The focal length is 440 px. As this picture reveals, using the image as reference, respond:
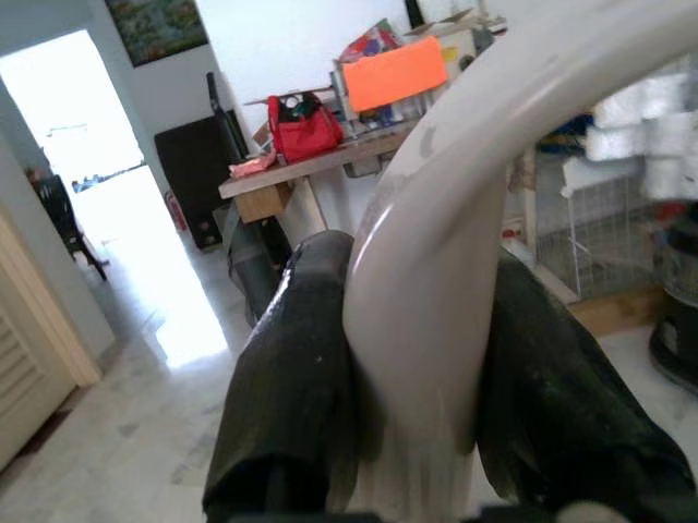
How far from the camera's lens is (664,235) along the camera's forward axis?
3.087ft

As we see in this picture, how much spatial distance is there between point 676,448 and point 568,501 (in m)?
0.02

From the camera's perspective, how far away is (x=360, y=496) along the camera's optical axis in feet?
0.24

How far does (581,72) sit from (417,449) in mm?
59

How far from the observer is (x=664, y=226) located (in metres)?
0.95

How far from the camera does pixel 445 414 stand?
6.5 centimetres

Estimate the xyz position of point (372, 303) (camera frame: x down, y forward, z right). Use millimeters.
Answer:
(6, 57, 3)

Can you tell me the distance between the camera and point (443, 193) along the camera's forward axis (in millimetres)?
60

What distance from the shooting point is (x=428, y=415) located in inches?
2.53

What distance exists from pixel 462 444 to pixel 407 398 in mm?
16

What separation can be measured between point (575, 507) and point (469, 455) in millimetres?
16

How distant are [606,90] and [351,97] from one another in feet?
3.90

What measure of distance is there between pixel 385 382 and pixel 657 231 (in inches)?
44.50

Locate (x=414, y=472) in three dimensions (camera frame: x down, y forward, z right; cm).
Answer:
(3.4, 7.0, 1.0)

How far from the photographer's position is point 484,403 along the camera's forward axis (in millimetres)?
67

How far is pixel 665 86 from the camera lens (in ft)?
3.24

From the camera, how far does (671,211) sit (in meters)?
0.98

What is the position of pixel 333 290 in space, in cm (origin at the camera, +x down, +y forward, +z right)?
(0.5, 6.6, -0.2)
